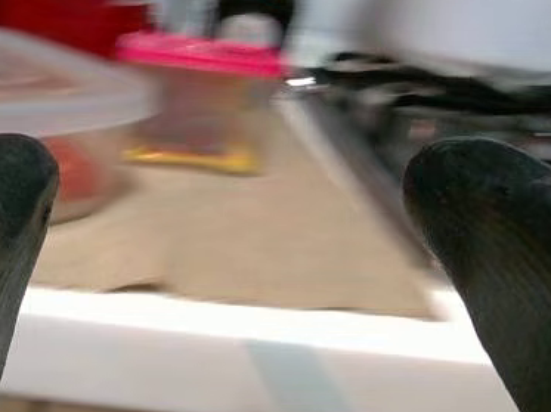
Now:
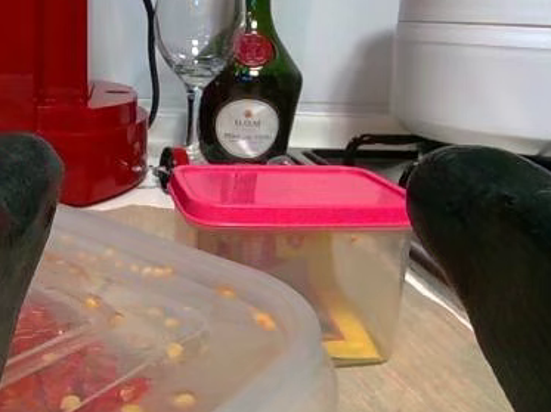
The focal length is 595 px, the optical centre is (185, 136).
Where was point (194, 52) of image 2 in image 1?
out of view
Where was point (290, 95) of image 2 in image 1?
[288, 14]
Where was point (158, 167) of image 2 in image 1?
hidden
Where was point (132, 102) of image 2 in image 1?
[146, 8]
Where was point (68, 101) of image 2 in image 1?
[91, 0]
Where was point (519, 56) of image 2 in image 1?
out of view
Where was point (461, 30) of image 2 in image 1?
out of view
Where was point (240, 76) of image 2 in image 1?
out of view
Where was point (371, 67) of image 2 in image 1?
out of view
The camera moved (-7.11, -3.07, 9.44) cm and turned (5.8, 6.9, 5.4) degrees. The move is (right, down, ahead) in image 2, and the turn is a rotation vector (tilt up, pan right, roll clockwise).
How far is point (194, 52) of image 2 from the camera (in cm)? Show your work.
In image 1: out of view, so can't triangulate
Estimated depth ≈ 50.8 cm
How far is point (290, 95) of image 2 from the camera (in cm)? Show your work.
In image 1: (288, 14)
Lens distortion: small
With the camera's turn undone = (288, 14) rotated by (-5.8, -6.9, -5.4) degrees = (206, 71)
Parallax in x = 206 - 290 = -84 px
Pixels from centre = 206 - 185 = 21 px
Depth = (focal length * move right - pixels from centre * move ahead) / parallax = (595 * (-7.11) - 21 * 9.44) / (-84) = (-4230.45 - 198.24) / (-84) = -4428.69 / (-84) = 52.7 cm
